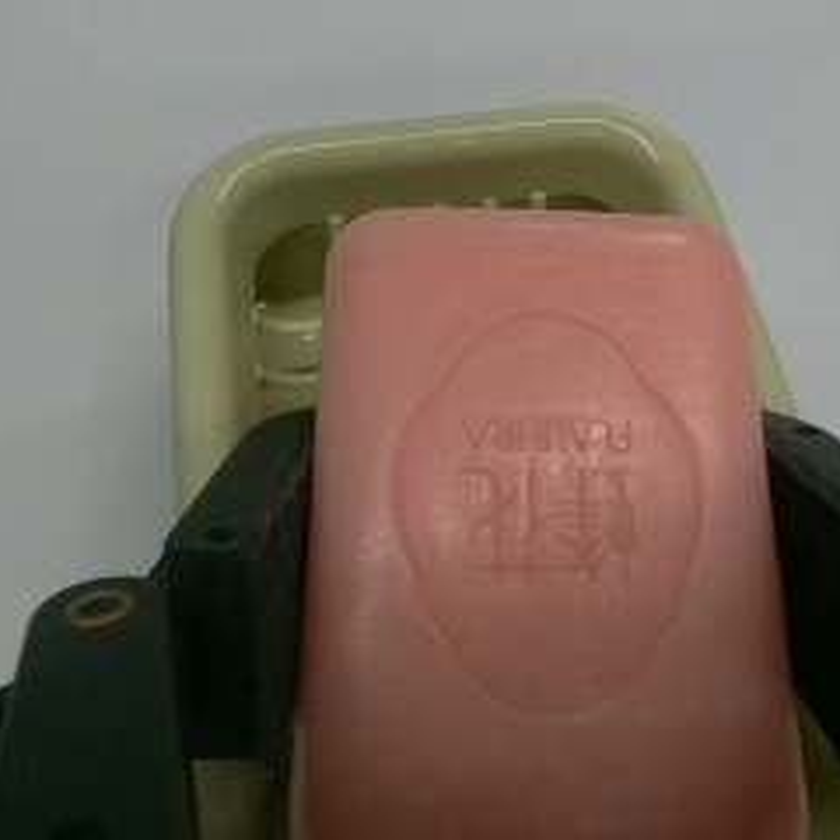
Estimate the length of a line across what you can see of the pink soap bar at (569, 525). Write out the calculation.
Physical size: about 4.7 cm
Endpoints: (313, 525), (768, 525)
Apparent size = 768 - 313 = 455 px
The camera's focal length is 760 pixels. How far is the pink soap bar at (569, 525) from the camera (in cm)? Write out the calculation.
Distance from the camera = focal length * physical size / apparent size = 760 * 4.7 / 455 = 7.9 cm
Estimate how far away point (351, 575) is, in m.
0.075
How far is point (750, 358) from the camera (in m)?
0.086
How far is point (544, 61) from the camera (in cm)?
17.2
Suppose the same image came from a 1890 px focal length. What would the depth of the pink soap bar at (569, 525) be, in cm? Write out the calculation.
Distance from the camera = focal length * physical size / apparent size = 1890 * 4.7 / 455 = 19.5 cm
